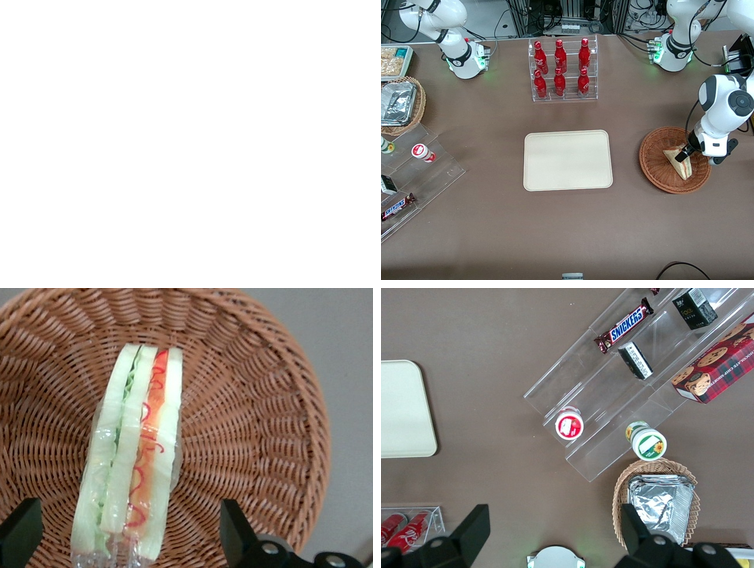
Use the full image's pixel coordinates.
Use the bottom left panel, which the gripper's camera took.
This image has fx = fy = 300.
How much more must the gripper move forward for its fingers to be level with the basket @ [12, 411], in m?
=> approximately 0.097 m
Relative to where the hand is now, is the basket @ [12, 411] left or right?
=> left
